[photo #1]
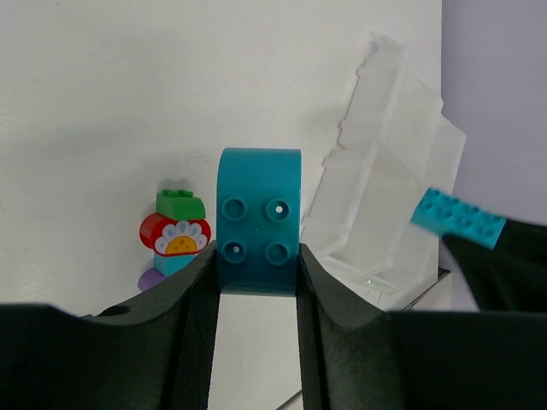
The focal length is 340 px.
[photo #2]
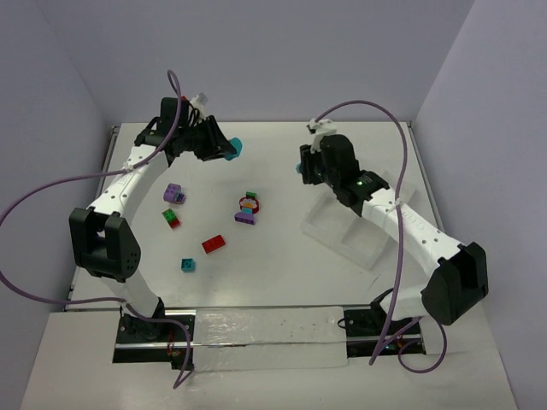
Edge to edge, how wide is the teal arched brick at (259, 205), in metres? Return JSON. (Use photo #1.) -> {"estimate_m": 0.031}
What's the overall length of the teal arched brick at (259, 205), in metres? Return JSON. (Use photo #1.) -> {"estimate_m": 0.057}
